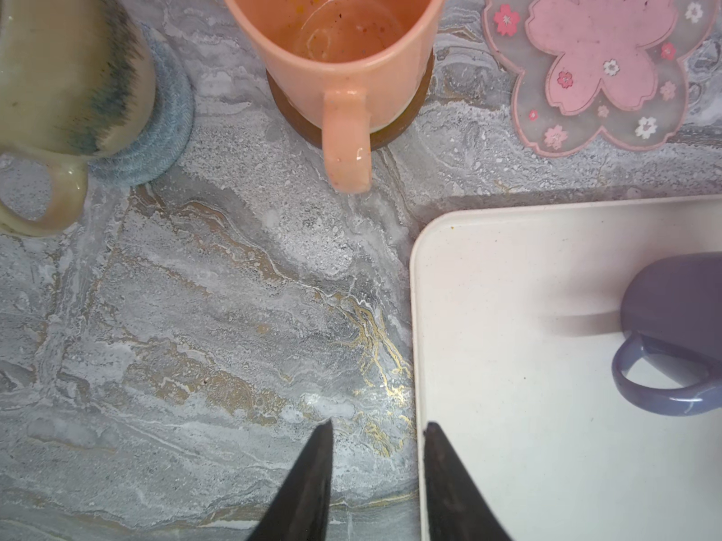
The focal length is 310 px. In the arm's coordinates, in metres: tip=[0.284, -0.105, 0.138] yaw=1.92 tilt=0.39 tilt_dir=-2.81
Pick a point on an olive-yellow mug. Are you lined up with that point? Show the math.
Olive-yellow mug: pixel (42, 71)
Spot straight below the gripper: (374, 325)
Gap right in the image ≈ -0.139 m
Gap up in the image ≈ 0.125 m
Image right, in the arm's axes = (cos(yaw), sin(yaw)) = (cos(1.92), sin(1.92)) = (-0.342, 0.940)
Image up, in the arm's axes = (-sin(yaw), cos(yaw)) = (-0.940, -0.342)
Move = gap right * image right + gap up * image up = -0.139 * (-0.342, 0.940) + 0.125 * (-0.940, -0.342) = (-0.070, -0.173) m
New position = tip + move = (0.284, -0.105) + (-0.070, -0.173) = (0.214, -0.278) m
Length of the move = sqrt((-0.070)^2 + (-0.173)^2) = 0.187 m
Lined up (within 0.02 m)? 0.187 >= 0.02, so no
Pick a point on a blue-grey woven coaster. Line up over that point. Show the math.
Blue-grey woven coaster: pixel (168, 131)
Spot straight below the gripper: (374, 325)
Gap right in the image ≈ -0.139 m
Gap up in the image ≈ 0.128 m
Image right, in the arm's axes = (cos(yaw), sin(yaw)) = (cos(1.92), sin(1.92)) = (-0.342, 0.940)
Image up, in the arm's axes = (-sin(yaw), cos(yaw)) = (-0.940, -0.342)
Move = gap right * image right + gap up * image up = -0.139 * (-0.342, 0.940) + 0.128 * (-0.940, -0.342) = (-0.073, -0.174) m
New position = tip + move = (0.284, -0.105) + (-0.073, -0.174) = (0.211, -0.279) m
Length of the move = sqrt((-0.073)^2 + (-0.174)^2) = 0.189 m
Lined up to begin with (within 0.02 m)? 0.189 >= 0.02, so no
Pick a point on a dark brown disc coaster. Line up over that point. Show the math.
Dark brown disc coaster: pixel (399, 131)
Spot straight below the gripper: (374, 325)
Gap right in the image ≈ 0.017 m
Gap up in the image ≈ 0.126 m
Image right, in the arm's axes = (cos(yaw), sin(yaw)) = (cos(1.92), sin(1.92)) = (-0.342, 0.940)
Image up, in the arm's axes = (-sin(yaw), cos(yaw)) = (-0.940, -0.342)
Move = gap right * image right + gap up * image up = 0.017 * (-0.342, 0.940) + 0.126 * (-0.940, -0.342) = (-0.124, -0.027) m
New position = tip + move = (0.284, -0.105) + (-0.124, -0.027) = (0.160, -0.132) m
Length of the move = sqrt((-0.124)^2 + (-0.027)^2) = 0.127 m
Lined up to begin with (within 0.02 m)? 0.127 >= 0.02, so no
